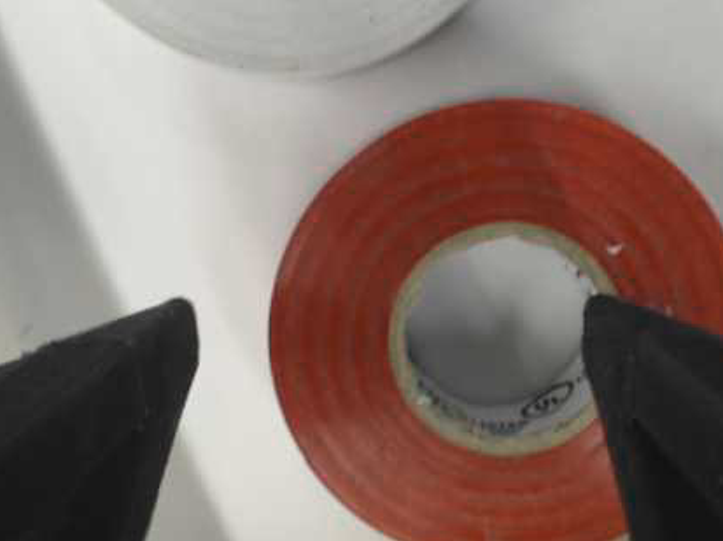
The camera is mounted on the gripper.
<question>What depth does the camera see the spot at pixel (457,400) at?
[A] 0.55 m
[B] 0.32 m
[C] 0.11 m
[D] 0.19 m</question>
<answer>[D]</answer>
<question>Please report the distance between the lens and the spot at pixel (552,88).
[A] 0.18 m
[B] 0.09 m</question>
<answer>[A]</answer>
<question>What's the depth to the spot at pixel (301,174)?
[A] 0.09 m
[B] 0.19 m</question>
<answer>[B]</answer>
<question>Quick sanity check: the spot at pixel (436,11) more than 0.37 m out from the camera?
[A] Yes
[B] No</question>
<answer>[B]</answer>
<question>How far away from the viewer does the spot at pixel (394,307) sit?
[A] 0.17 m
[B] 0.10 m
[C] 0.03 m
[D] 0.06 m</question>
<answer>[A]</answer>
